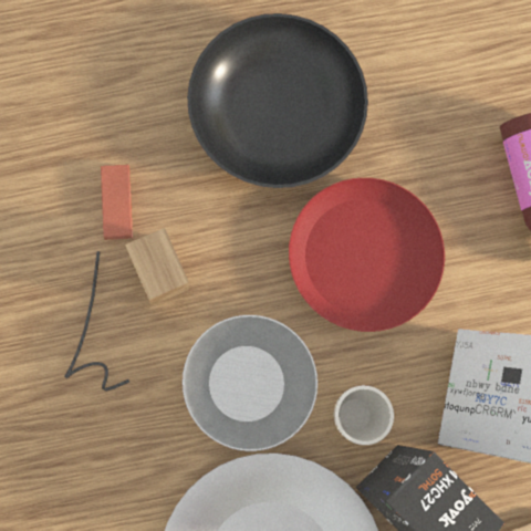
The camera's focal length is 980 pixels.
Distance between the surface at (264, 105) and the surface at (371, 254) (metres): 0.171
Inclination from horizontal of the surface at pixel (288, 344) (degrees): 65
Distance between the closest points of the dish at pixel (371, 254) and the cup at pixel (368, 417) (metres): 0.051
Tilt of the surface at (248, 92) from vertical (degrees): 90
